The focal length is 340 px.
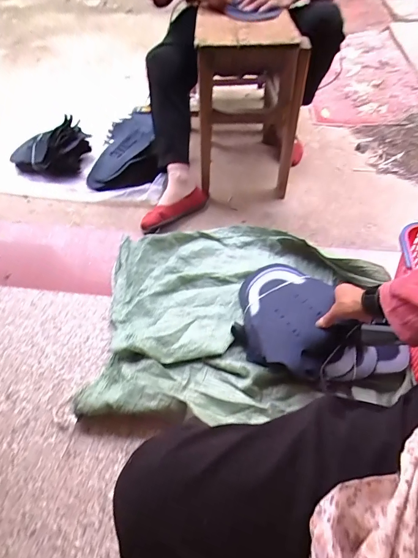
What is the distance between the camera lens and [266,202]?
109.6cm

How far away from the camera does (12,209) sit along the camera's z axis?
1114 millimetres

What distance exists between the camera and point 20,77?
1709 mm

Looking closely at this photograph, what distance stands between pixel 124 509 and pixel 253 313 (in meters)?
0.49

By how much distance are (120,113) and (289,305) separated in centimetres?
119.8

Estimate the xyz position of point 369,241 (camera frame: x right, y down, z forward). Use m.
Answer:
(0.465, -0.110, 1.002)

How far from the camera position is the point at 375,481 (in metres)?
0.28

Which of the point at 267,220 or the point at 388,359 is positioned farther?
the point at 267,220

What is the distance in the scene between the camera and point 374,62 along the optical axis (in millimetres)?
1841

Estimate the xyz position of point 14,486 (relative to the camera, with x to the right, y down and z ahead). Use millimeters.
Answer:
(-376, 399, 656)

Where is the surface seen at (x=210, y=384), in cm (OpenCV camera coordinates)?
(0.4, 22.5, 72.8)

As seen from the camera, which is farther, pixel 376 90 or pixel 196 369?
pixel 376 90

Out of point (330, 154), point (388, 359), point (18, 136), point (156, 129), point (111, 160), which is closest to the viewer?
point (388, 359)

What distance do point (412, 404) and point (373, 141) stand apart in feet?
4.25

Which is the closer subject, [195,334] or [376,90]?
[195,334]

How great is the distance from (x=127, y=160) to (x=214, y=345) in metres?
0.70

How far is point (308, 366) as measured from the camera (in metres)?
0.67

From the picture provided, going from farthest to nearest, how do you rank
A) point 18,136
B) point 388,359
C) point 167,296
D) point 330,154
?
point 18,136
point 330,154
point 167,296
point 388,359

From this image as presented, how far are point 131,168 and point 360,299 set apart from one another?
0.85 metres

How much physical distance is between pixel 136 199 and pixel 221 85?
82.1 cm

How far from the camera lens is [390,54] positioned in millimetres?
1851

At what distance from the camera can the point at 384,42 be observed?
1.93m

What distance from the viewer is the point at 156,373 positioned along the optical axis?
0.73 meters
